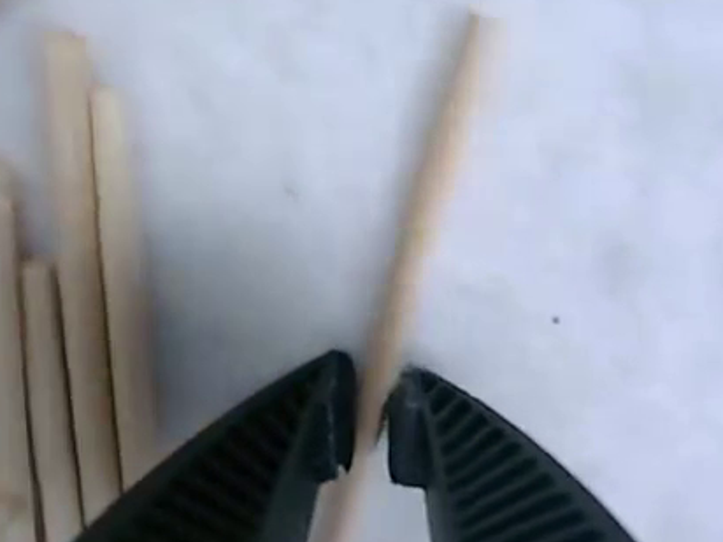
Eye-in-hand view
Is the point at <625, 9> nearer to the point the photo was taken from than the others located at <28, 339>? yes
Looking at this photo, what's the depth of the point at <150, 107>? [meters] around 0.123 meters
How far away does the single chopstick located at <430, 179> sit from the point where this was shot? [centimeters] around 12.4 centimeters
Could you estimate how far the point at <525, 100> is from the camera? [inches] around 4.6 inches
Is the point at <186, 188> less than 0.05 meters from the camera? no
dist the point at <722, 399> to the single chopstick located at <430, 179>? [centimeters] around 6.4 centimeters
